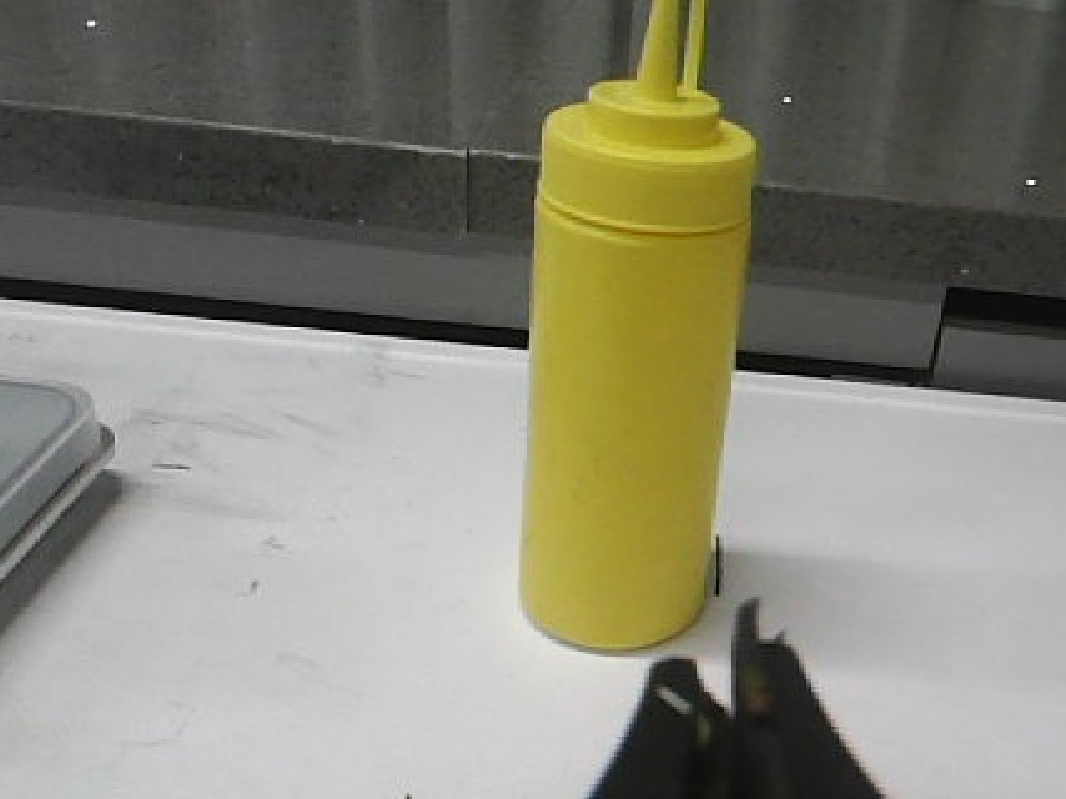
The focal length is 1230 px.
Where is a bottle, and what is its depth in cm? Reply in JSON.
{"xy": [647, 176], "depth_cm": 31.7}
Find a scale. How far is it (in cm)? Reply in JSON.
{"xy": [3, 450], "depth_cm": 39.6}
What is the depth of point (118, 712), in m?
0.35
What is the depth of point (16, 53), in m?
0.60
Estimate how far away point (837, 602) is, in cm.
43.4
